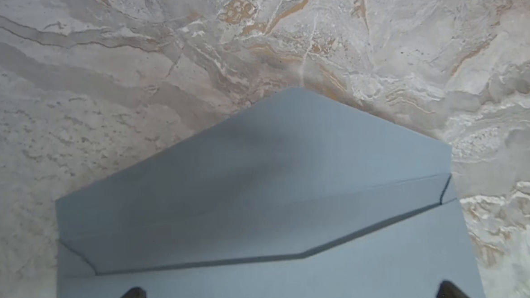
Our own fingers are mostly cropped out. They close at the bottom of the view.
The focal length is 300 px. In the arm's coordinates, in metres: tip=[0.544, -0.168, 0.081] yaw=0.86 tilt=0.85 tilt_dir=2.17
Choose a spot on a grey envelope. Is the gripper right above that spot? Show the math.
Grey envelope: at (287, 231)
Going straight down, the gripper lands at: (259, 278)
Error right in the image ≈ 0.014 m
Error up in the image ≈ 0.021 m
Image right, in the arm's axes = (cos(yaw), sin(yaw)) = (cos(0.86), sin(0.86)) = (0.652, 0.758)
Image up, in the arm's axes = (-sin(yaw), cos(yaw)) = (-0.758, 0.652)
Move = error right * image right + error up * image up = 0.014 * (0.652, 0.758) + 0.021 * (-0.758, 0.652) = (-0.007, 0.024) m
Target = tip + move = (0.544, -0.168) + (-0.007, 0.024) = (0.537, -0.144) m
Length of the move = sqrt((-0.007)^2 + 0.024^2) = 0.025 m
Lined up (within 0.02 m)? 0.025 >= 0.02, so no
